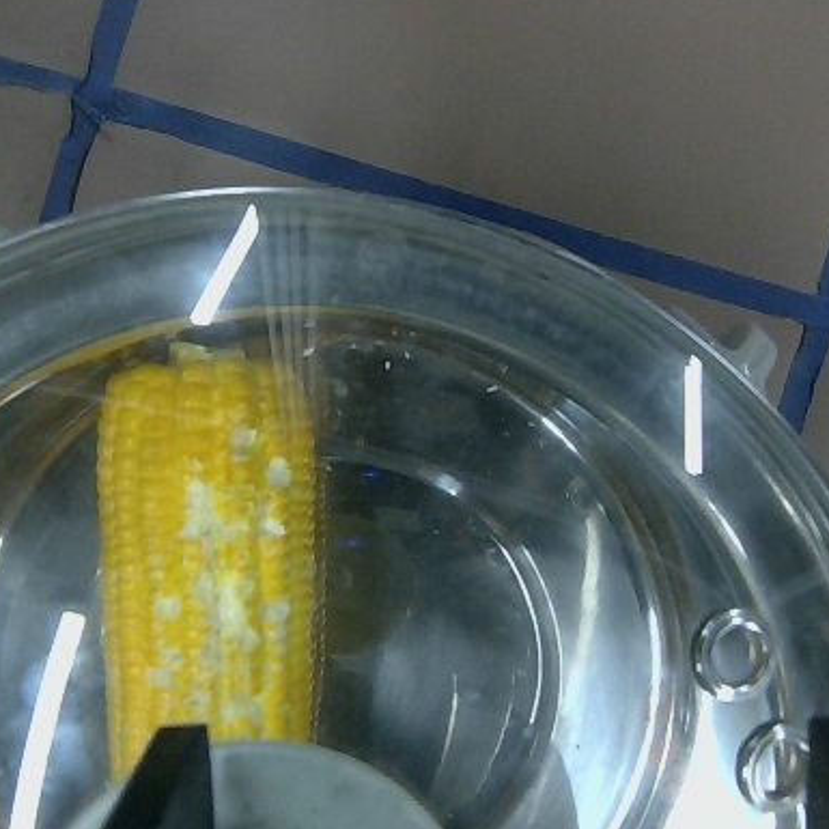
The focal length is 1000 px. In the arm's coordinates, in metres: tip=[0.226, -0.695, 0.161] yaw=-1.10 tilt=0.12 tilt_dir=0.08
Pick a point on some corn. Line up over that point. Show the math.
Corn: at (205, 442)
Spot straight below the gripper: (453, 587)
Gap right in the picture ~ -0.055 m
Gap up in the picture ~ 0.047 m
Picture right, in the arm's axes = (cos(yaw), sin(yaw)) = (cos(-1.10), sin(-1.10)) = (0.454, -0.891)
Picture up, in the arm's axes = (-sin(yaw), cos(yaw)) = (0.891, 0.454)
Move = gap right * picture right + gap up * picture up = -0.055 * (0.454, -0.891) + 0.047 * (0.891, 0.454) = (0.017, 0.070) m
New position = tip + move = (0.226, -0.695) + (0.017, 0.070) = (0.243, -0.625) m
Distance to move = sqrt(0.017**2 + 0.070**2) = 0.072 m
Lined up to begin with (within 0.02 m)? 0.072 >= 0.02, so no
